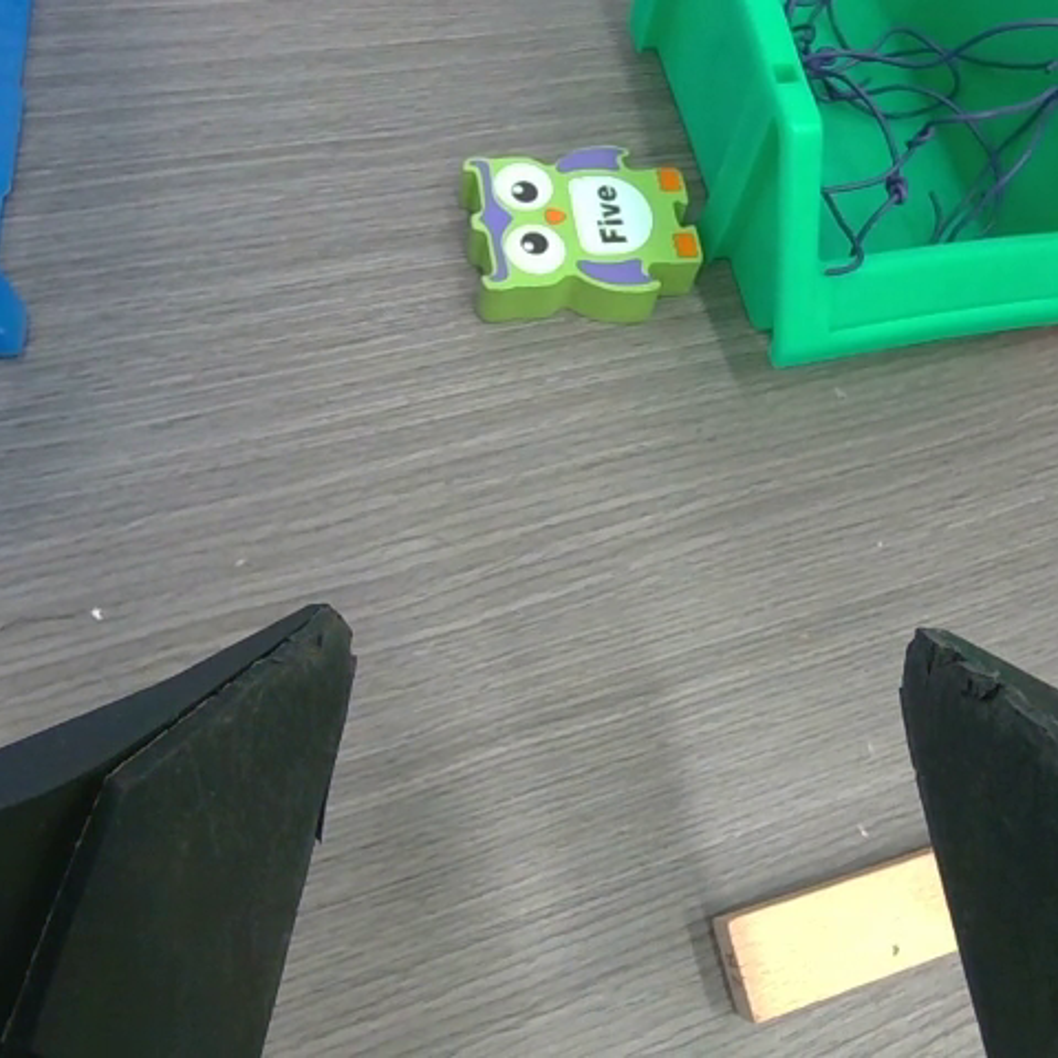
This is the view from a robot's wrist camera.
Between the wooden block near 840,935 and the green owl block near 583,241, the lens is nearest to the wooden block.
The physical width of the green owl block near 583,241 comes out to 68 millimetres.
Measured from the camera, the green bin is 291 millimetres away.
